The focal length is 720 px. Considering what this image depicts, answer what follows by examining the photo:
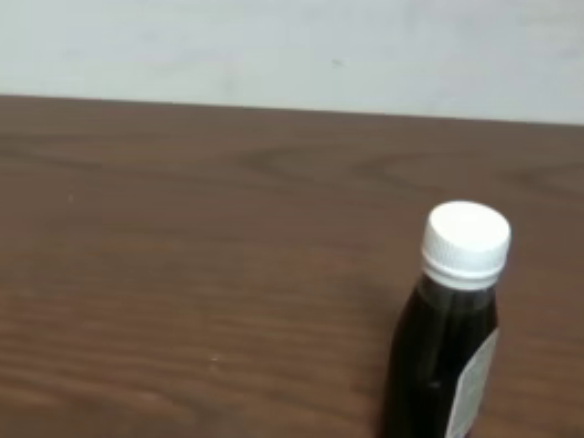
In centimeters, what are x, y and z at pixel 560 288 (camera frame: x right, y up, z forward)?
(15.3, -4.0, 42.0)

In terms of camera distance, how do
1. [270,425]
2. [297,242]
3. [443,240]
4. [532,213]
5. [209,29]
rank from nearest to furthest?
1. [443,240]
2. [270,425]
3. [297,242]
4. [532,213]
5. [209,29]

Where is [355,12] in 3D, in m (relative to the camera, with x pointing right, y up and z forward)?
(0.048, 0.160, 0.558)

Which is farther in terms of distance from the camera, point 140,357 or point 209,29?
point 209,29

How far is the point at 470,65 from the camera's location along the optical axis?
57.7 cm

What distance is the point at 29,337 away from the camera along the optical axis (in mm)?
361

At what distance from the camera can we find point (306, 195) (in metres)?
0.498

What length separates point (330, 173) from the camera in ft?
1.721

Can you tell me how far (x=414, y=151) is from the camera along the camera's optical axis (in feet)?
1.841

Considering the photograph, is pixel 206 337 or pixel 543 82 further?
pixel 543 82

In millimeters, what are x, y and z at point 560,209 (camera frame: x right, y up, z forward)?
(180, 7, 495)

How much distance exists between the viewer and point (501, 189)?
1.690ft

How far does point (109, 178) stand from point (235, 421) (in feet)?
0.792

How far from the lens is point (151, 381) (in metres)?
0.340

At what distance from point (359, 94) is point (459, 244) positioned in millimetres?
358

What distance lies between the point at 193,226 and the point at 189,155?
0.328 ft

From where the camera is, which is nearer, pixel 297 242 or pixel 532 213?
pixel 297 242

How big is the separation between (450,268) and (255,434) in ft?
0.393

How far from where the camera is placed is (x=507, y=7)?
0.551m

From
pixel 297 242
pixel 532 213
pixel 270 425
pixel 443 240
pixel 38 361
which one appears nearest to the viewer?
pixel 443 240

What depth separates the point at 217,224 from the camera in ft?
1.508

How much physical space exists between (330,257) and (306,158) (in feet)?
0.426

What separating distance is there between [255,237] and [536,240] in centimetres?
17.7
